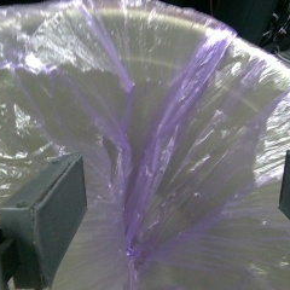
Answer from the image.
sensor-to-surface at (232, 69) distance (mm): 153
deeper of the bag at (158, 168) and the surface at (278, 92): bag at (158, 168)
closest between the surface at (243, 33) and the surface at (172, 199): surface at (172, 199)
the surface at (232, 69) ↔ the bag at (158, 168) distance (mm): 83
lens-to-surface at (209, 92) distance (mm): 168
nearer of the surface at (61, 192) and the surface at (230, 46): surface at (61, 192)
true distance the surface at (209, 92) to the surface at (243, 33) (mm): 1454
